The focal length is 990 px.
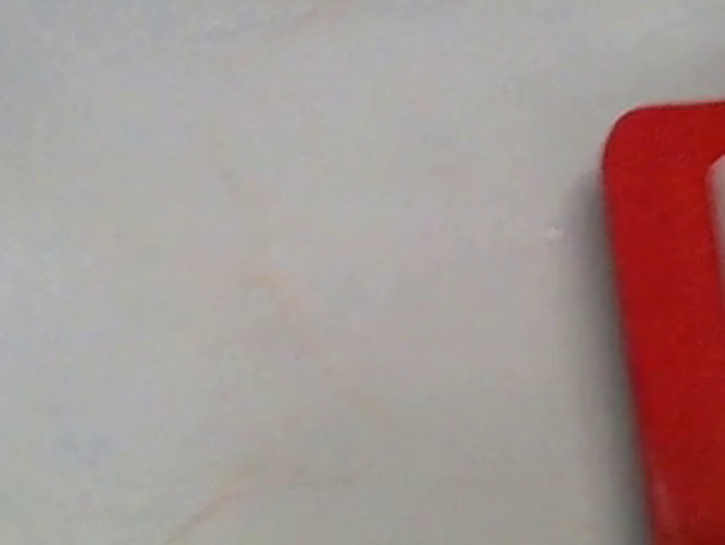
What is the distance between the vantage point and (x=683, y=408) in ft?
0.328

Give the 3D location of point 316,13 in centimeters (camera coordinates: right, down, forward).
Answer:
(-0.5, -2.9, 11.5)

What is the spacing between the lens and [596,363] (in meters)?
0.107

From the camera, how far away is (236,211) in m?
0.111

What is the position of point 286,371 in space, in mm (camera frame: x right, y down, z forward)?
(-8, 11, 107)

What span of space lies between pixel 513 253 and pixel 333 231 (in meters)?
0.020

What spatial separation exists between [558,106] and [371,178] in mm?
23

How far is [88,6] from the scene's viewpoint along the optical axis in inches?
4.56

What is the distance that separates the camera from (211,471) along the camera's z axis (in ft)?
0.344

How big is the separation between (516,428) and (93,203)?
52mm

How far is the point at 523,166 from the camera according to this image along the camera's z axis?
11.1 cm

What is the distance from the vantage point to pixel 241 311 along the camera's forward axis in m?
0.108

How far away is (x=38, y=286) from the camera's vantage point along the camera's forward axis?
109 mm

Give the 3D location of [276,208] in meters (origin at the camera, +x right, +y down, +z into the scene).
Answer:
(-0.009, -0.007, 0.111)

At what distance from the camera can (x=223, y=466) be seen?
0.105 m

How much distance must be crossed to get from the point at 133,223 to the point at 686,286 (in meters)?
0.060

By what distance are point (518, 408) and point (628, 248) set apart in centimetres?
2.1

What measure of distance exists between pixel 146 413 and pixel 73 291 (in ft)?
0.050
